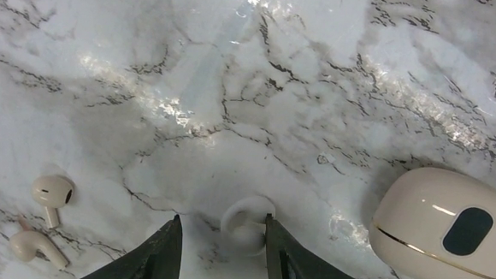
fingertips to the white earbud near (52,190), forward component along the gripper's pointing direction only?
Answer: I'd say 20 mm.
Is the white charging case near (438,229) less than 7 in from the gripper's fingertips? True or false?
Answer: true
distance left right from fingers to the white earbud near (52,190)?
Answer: Maybe 82 mm left.
